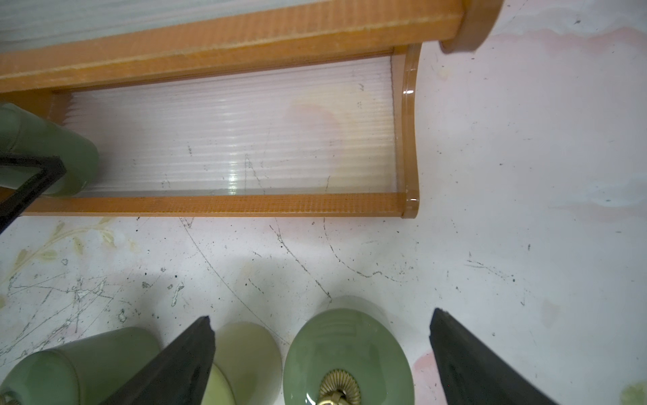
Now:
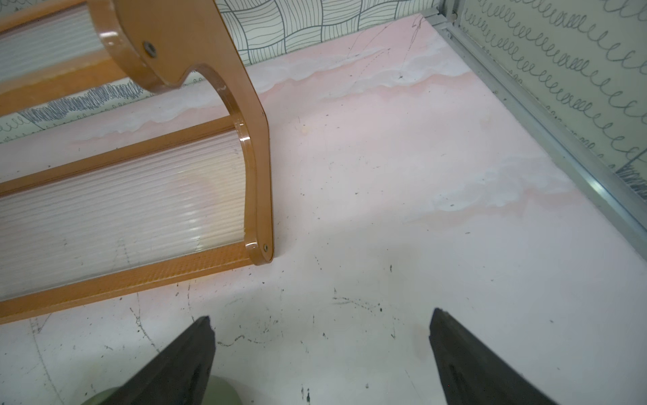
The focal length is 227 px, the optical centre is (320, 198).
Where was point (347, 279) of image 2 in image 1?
[483, 247]
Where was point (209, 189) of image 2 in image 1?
[334, 124]
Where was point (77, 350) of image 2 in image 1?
[229, 250]
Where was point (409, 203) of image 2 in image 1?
[560, 187]
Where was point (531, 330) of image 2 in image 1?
out of view
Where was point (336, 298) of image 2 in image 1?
[470, 261]
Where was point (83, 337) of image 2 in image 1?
[232, 241]
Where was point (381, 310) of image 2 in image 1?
[514, 280]
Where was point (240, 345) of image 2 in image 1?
[378, 279]
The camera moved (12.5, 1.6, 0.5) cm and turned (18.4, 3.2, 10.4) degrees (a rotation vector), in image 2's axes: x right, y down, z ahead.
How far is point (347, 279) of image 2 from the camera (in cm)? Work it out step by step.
In image 1: (483, 247)
Lens distortion: small
Without the rotation = (483, 247) rotated by (-18.4, -3.2, -10.4) degrees = (494, 294)
Shift in x = 494 - 347 = 147 px
Pixels from centre = 494 - 320 = 174 px
Depth = (focal length * move right - pixels from centre * move ahead) / shift = (227 * 12.5 - 174 * 0.5) / 147 = (2837.5 - 87) / 147 = 2750.5 / 147 = 18.7 cm
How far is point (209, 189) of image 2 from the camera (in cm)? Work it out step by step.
In image 1: (334, 124)
Lens distortion: small
Without the rotation = (334, 124) rotated by (-18.4, -3.2, -10.4) degrees = (314, 199)
Shift in x = 314 - 209 = 105 px
Pixels from centre = 314 - 320 = -6 px
Depth = (focal length * move right - pixels from centre * move ahead) / shift = (227 * 12.5 - (-6) * 0.5) / 105 = (2837.5 - (-3)) / 105 = 2840.5 / 105 = 27.1 cm
